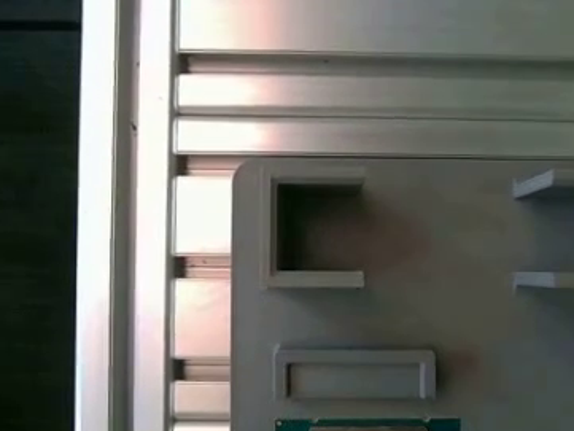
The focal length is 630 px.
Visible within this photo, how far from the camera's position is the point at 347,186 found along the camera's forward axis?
0.22 meters

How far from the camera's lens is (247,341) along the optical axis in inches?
9.36

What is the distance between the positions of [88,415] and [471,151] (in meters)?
0.18

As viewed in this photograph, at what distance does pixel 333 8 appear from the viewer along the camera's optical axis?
25.2 centimetres

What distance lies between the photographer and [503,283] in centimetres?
23.5

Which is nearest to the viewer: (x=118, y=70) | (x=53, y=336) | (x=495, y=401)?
(x=495, y=401)

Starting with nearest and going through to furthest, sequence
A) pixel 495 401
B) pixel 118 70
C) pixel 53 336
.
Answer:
pixel 495 401 → pixel 118 70 → pixel 53 336

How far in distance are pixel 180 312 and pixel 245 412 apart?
0.05m

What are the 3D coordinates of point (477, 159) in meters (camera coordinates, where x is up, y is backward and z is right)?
(0.022, -0.245, 0.075)

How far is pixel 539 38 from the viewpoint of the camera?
24.7cm

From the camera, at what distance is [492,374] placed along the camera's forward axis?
23.2cm

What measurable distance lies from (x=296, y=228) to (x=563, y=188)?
9.7cm

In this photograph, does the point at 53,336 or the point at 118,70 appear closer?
the point at 118,70

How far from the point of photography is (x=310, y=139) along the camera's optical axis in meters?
0.25

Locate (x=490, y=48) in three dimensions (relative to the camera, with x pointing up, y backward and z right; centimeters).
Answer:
(6.6, -24.7, 8.1)

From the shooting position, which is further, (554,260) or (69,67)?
(69,67)

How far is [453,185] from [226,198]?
88 mm

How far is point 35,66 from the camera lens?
1.13m

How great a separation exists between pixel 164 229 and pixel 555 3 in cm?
17.8

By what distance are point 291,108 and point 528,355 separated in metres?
0.13

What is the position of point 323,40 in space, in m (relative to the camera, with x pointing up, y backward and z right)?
(0.069, -0.251, 0.015)

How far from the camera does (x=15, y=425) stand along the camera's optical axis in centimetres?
107.8

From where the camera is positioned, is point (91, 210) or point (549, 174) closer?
point (549, 174)
